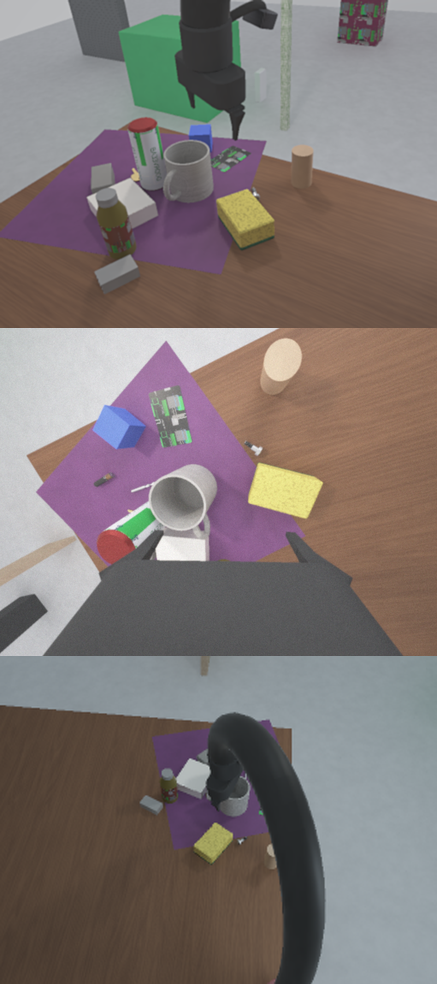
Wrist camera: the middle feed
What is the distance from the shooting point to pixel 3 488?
142.6 cm

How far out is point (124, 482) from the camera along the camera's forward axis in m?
0.34

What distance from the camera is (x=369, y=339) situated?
22.1 cm

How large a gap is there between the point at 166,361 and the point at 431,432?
0.39 metres

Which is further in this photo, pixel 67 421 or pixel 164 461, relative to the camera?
pixel 67 421

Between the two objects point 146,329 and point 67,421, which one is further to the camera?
point 67,421

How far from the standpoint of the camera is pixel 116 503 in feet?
1.19

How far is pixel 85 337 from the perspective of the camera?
989 millimetres

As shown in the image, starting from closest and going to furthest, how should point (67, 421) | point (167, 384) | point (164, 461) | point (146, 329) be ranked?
point (167, 384)
point (164, 461)
point (146, 329)
point (67, 421)

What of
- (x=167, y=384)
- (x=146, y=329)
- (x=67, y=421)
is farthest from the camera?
(x=67, y=421)

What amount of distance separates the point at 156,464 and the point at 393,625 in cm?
54.5

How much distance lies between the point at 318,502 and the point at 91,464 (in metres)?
0.42

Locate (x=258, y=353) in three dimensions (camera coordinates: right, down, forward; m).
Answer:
(0.056, -0.191, 0.245)

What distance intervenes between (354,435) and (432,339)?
0.13 metres

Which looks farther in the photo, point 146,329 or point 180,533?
point 146,329

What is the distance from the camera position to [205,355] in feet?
3.01

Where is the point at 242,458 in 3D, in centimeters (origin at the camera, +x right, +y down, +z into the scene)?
(4.0, -5.4, 29.2)

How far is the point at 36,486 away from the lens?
4.478 feet

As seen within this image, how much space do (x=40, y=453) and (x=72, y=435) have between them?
8.8 cm

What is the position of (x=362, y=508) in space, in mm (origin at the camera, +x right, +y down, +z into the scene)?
(232, 27, 284)

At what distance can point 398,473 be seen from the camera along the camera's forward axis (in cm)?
26.0

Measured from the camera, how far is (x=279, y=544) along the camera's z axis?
12.91 inches

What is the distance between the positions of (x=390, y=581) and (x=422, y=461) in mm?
214
